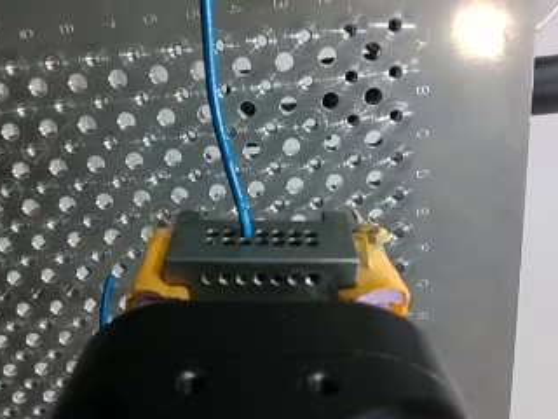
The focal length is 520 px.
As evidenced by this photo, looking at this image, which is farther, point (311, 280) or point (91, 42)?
point (91, 42)

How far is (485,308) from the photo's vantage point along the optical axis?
288 millimetres

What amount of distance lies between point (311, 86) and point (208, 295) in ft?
0.515

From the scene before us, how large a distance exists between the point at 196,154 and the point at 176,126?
0.055 feet

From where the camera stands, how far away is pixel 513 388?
0.340 m

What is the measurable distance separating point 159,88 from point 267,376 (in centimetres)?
20.6

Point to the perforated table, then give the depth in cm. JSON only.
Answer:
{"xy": [459, 175], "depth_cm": 26.4}

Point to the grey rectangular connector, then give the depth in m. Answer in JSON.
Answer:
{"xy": [258, 250], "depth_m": 0.118}

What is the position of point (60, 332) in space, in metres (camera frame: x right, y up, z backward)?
(-0.128, -0.072, -0.301)

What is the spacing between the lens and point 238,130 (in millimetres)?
259

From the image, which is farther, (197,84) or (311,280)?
(197,84)

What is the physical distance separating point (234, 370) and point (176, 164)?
20.3cm

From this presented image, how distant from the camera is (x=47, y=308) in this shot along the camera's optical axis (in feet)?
0.970

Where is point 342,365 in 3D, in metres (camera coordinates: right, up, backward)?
(0.009, -0.022, -0.074)

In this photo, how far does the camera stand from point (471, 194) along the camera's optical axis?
26.7 cm

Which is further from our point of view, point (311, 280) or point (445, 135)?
point (445, 135)

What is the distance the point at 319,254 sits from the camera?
0.381 ft

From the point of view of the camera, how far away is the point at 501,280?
0.926ft

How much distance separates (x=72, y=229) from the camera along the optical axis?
0.279 meters
